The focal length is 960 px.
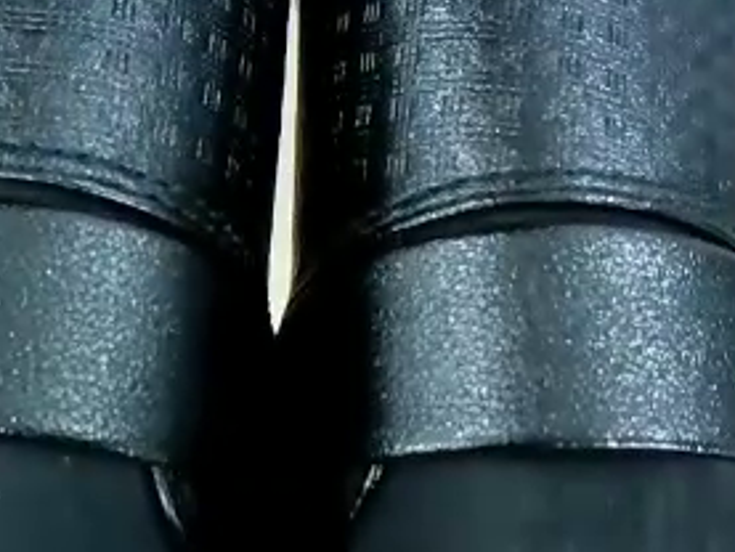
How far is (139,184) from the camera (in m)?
0.10

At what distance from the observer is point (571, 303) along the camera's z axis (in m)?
0.09

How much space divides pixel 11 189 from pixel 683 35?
0.08 m

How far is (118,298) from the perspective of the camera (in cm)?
9.2

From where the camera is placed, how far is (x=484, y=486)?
0.09 m

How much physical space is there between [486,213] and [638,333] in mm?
20

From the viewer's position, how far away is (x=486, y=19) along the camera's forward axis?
4.08 inches

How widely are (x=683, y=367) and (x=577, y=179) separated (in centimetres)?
2.2

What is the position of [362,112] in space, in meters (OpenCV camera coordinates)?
(0.000, -0.019, 0.110)

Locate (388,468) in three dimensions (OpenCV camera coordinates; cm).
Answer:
(0.2, 2.0, 9.7)

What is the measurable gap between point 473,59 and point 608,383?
0.04m

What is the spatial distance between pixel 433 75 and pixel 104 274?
4.2 cm

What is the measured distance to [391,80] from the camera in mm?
108

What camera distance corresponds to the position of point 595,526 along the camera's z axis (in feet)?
0.29

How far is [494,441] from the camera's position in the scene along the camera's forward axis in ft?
0.30

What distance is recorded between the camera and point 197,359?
3.84 inches

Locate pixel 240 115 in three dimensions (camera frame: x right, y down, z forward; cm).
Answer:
(-1.4, -1.8, 10.8)
